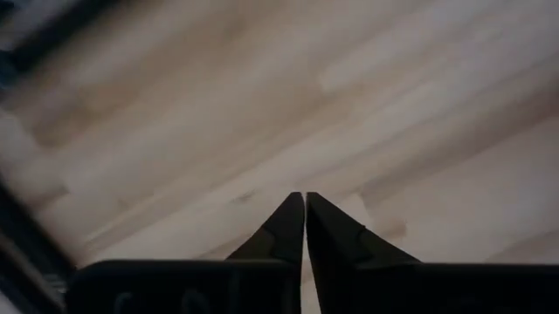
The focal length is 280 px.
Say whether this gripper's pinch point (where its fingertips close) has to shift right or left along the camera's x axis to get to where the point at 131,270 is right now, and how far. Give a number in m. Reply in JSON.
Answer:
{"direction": "left", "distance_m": 0.029}

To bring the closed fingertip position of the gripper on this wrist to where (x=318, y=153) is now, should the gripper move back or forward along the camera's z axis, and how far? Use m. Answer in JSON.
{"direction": "forward", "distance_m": 0.167}

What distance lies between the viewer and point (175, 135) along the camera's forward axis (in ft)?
0.91

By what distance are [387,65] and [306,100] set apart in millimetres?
80

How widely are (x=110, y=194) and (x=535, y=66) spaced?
0.43 metres

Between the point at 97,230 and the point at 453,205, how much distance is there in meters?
0.38

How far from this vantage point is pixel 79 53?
26.1 cm

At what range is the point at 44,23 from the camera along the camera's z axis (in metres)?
0.26

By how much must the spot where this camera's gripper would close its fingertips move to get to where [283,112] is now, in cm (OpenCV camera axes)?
(-0.8, -6.4, 15.9)

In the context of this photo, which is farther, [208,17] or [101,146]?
[101,146]

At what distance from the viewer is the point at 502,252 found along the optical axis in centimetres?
29.3

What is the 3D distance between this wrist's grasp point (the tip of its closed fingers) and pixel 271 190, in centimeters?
18.0

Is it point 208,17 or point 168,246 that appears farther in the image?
point 168,246

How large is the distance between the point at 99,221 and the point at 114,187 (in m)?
0.04

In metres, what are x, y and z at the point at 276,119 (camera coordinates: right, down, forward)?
(-0.005, -0.038, 0.271)

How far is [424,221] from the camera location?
0.29 metres

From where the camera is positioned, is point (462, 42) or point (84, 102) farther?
point (84, 102)

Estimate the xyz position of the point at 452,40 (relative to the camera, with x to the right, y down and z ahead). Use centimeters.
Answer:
(15.1, -10.6, 24.8)

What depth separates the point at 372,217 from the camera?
0.953 ft

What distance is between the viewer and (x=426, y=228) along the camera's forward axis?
11.44 inches

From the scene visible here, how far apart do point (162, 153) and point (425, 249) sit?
0.950ft

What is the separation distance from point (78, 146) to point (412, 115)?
331mm

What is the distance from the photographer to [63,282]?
1.015 feet

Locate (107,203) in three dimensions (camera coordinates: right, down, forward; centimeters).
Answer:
(-18.4, 4.7, 29.7)

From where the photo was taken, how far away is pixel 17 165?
28.9cm
